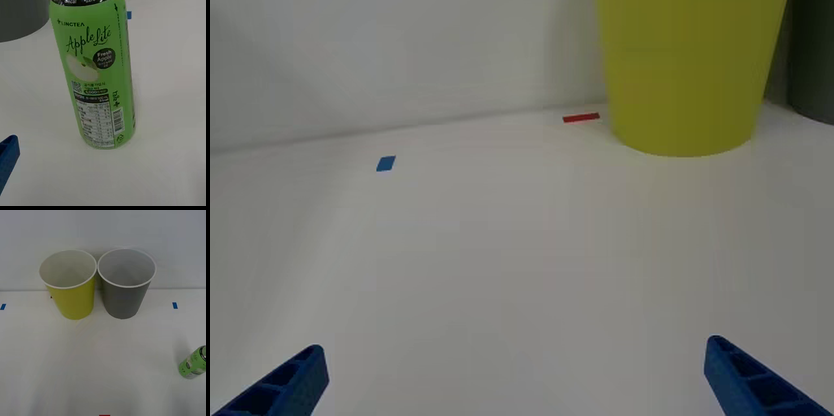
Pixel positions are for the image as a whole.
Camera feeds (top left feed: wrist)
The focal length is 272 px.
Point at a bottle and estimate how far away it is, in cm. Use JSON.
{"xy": [93, 48], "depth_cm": 20.6}
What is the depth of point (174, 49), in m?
0.42
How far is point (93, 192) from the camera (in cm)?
24.3
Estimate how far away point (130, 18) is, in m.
0.53
